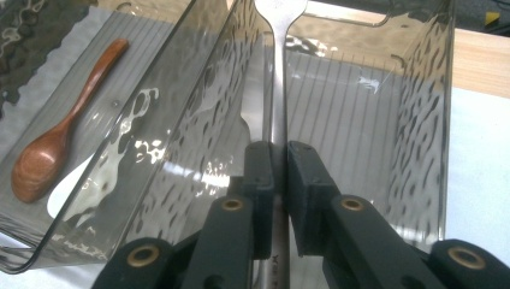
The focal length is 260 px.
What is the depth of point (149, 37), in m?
0.288
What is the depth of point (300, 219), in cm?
7.7
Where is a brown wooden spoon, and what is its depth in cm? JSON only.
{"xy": [60, 139], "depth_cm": 23.6}
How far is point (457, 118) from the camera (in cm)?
23.0
